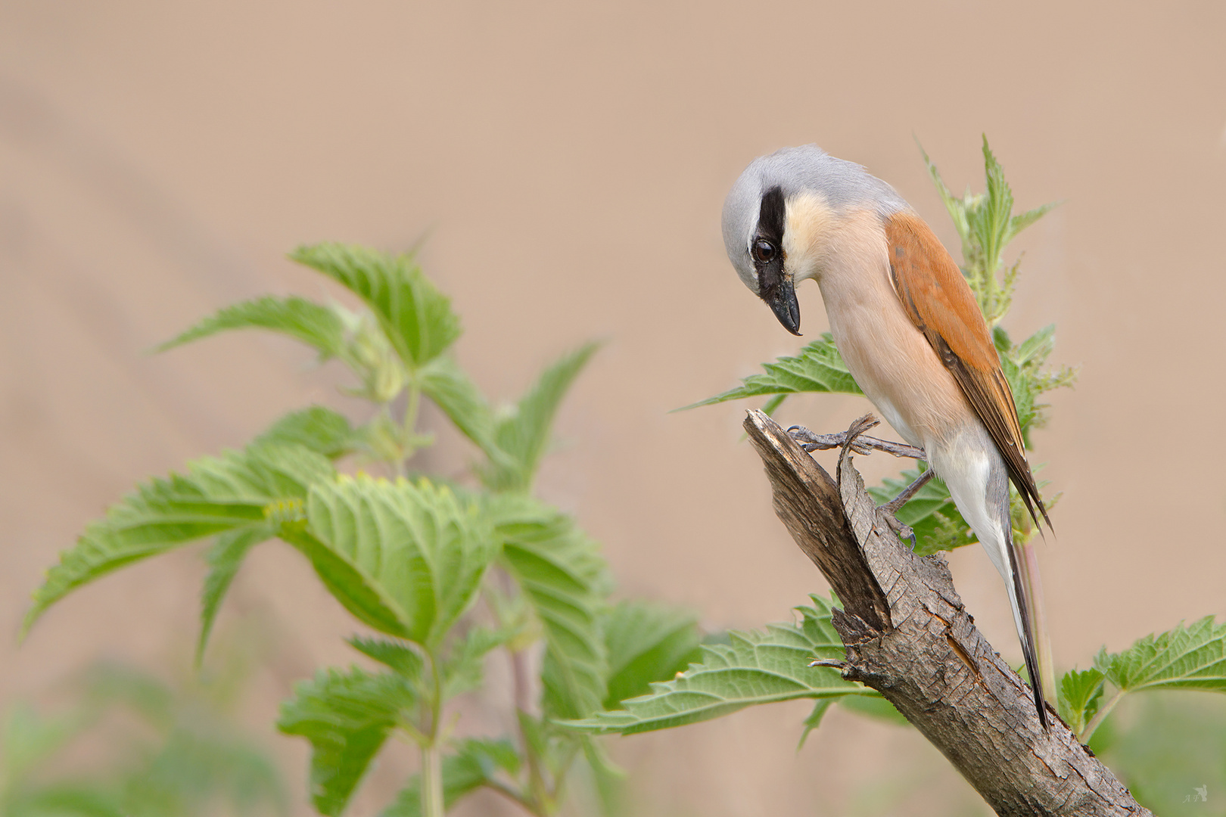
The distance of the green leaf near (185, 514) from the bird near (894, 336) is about 19 cm.
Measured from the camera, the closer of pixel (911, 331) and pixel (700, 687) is pixel (700, 687).
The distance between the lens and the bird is 34 cm.
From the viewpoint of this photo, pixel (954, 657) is 27 cm away.
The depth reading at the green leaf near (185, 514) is 34 cm.
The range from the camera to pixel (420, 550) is 33 cm.
